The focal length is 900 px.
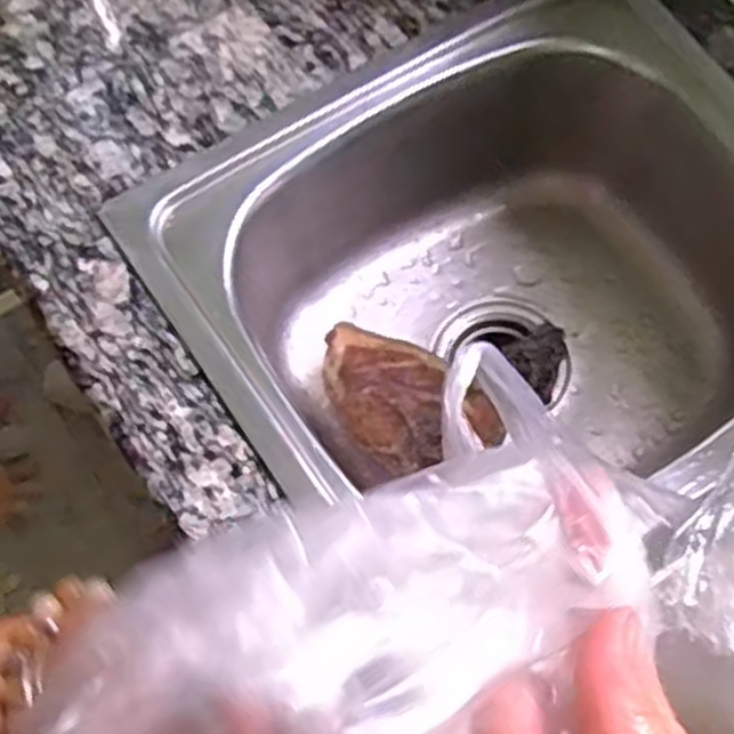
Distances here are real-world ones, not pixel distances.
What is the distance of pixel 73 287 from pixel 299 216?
176mm

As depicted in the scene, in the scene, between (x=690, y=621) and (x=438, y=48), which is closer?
(x=690, y=621)

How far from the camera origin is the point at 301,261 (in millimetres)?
727

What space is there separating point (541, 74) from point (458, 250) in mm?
148

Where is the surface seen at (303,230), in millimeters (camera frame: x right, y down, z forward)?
(-47, -100, 711)

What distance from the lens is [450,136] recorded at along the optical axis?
0.731m

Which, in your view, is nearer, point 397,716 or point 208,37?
point 397,716

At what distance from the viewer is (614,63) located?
71.4 centimetres

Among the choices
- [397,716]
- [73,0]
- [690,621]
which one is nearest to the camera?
[397,716]

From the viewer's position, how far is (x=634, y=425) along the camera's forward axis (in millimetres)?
719

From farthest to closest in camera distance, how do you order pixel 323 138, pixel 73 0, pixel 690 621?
1. pixel 73 0
2. pixel 323 138
3. pixel 690 621

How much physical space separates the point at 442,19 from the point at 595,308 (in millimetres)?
252

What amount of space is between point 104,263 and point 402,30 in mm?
284

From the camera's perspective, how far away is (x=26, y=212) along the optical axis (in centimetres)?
64.4

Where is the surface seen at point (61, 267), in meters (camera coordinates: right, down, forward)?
(-0.201, -0.062, 0.622)

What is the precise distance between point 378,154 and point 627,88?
20.0cm

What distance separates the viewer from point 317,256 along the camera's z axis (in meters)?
0.737

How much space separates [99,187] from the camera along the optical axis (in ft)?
2.128

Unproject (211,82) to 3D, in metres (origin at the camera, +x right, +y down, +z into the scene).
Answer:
(-0.109, -0.197, 0.688)

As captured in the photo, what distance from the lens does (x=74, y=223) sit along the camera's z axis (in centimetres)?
63.9

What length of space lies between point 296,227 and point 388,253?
0.100 m

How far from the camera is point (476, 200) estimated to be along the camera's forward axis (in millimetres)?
785
